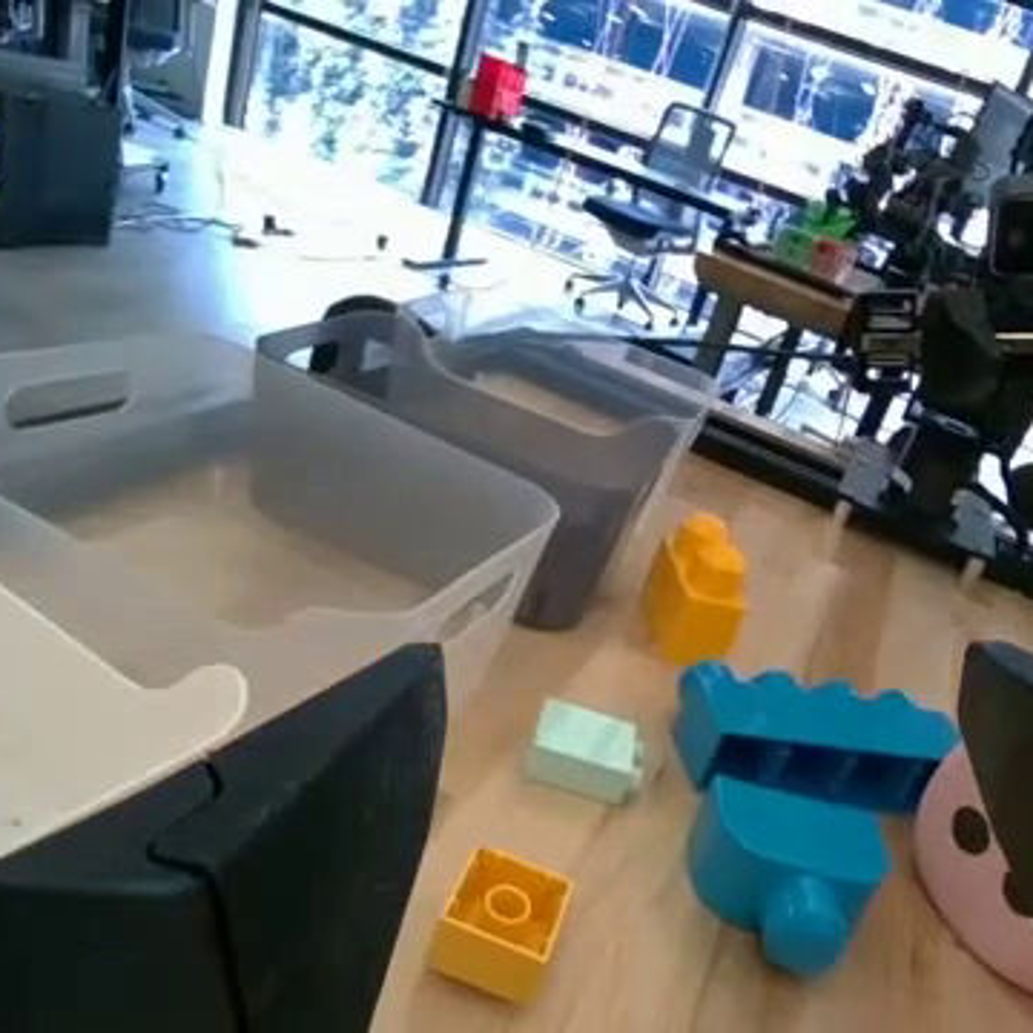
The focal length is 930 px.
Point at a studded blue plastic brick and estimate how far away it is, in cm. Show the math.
Position in the image: (784, 850)
Edges: (689, 836), (864, 906)
Apparent size = √((864 − 689)² + (906 − 836)²) = 188 px
Real size ≈ 6.4 cm
Distance from the camera = focal length × real size / apparent size = 930 × 6.4 / 188 = 31.7 cm
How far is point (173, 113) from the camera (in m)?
4.847
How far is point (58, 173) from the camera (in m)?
3.248
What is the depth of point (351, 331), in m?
0.549
